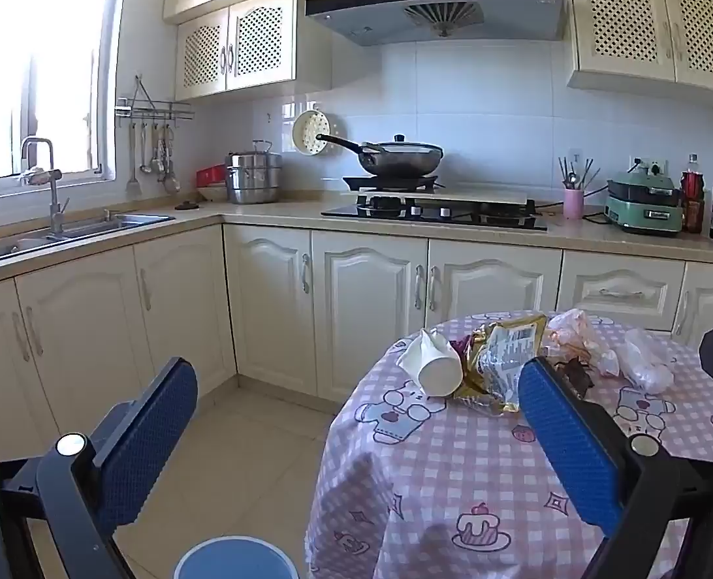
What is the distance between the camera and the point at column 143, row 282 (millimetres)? It's 1174 millimetres away.
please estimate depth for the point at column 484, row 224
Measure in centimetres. Somewhere near 120.7 centimetres.
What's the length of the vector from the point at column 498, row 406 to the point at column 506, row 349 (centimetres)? They're about 6.7 centimetres apart.
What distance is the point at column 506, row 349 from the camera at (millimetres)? That's 442 millimetres.
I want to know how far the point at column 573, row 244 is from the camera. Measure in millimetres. 1012 millimetres or so.
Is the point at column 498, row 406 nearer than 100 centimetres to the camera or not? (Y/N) Y
